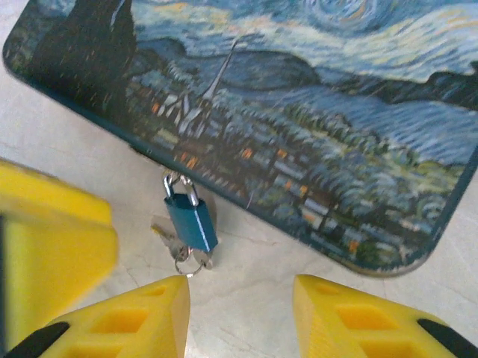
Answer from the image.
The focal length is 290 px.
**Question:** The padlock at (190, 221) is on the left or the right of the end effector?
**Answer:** Left.

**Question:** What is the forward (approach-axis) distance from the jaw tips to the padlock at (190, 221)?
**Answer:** Around 4.5 centimeters.

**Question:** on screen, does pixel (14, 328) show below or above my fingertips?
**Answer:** Below.

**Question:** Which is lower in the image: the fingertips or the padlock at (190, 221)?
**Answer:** The fingertips.

